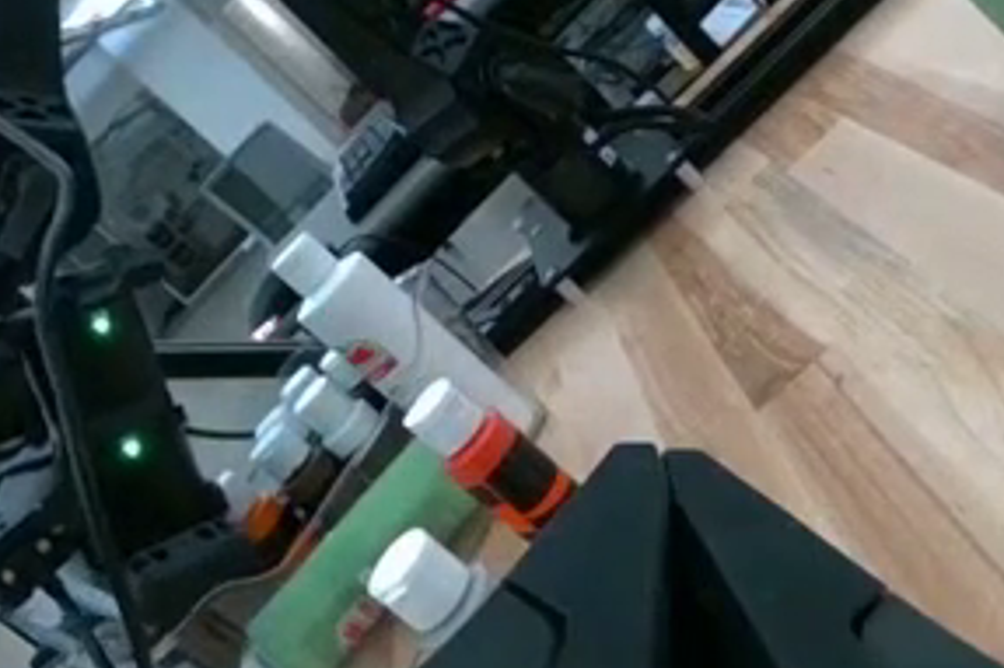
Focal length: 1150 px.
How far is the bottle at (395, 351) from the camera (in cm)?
60.1
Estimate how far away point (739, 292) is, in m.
0.573
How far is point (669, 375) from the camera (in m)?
0.562
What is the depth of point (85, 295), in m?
0.518
